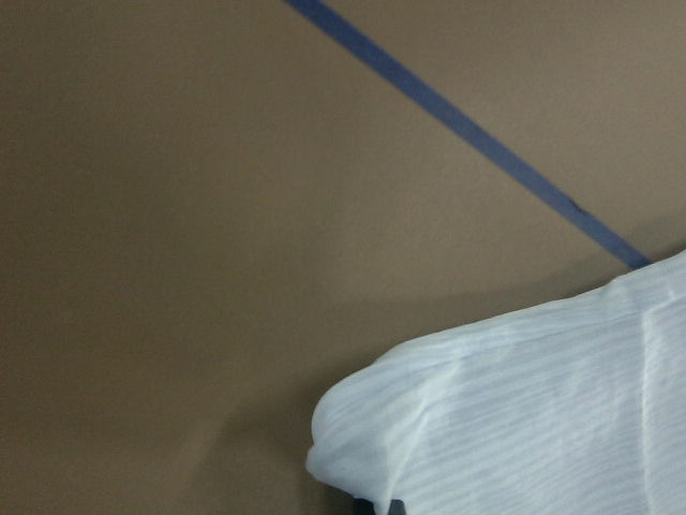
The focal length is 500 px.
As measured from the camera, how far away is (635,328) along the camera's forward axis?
228mm

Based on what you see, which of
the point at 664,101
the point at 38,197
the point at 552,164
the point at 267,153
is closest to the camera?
the point at 38,197

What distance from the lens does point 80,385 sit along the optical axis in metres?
0.153

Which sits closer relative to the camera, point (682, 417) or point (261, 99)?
point (261, 99)

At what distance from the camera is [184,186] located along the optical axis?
0.168 meters

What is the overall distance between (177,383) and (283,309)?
43 millimetres

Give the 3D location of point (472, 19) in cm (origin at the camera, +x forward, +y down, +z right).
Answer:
(21.7, -10.5, 5.6)

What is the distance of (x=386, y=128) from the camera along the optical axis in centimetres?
19.7

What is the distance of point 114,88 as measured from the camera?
0.532 feet

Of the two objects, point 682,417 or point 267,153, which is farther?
point 682,417

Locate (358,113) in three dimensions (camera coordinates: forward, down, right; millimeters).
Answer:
(194, -57, 6)

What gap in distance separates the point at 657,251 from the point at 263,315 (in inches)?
7.76

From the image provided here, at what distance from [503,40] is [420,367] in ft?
0.490

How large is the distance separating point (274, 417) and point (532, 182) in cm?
14.8

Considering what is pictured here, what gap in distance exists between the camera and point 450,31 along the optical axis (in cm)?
21.3

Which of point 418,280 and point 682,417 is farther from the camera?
point 682,417

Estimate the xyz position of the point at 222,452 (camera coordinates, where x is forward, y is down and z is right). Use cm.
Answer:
(16.6, 6.4, -4.0)

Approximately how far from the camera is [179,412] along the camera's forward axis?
0.533 ft

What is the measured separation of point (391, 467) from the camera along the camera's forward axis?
0.177 metres

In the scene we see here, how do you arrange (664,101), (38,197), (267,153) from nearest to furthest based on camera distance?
(38,197), (267,153), (664,101)

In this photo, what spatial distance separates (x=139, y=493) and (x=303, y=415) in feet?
0.187

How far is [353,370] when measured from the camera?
0.607 ft
